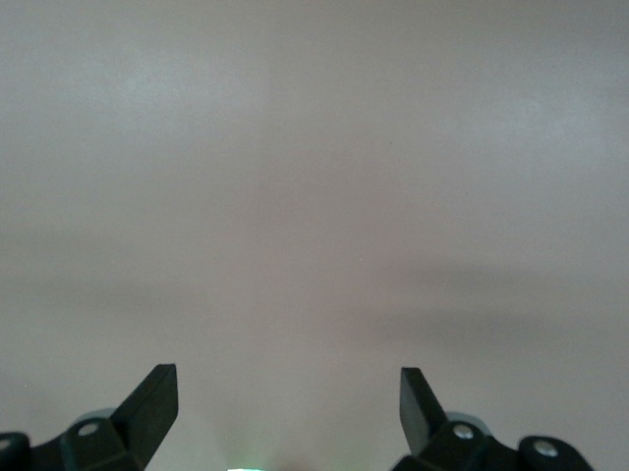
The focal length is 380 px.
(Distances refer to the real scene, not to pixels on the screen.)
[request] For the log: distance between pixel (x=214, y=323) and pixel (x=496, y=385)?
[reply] 0.445 meters
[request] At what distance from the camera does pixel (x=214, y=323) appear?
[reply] 0.579 meters
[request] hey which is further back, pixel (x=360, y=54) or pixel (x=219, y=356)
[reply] pixel (x=219, y=356)
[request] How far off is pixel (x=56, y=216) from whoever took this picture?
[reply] 0.552 meters
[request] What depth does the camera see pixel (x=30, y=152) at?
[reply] 0.535 meters
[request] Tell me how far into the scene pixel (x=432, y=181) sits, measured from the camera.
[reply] 0.532 meters
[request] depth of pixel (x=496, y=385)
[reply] 0.583 meters
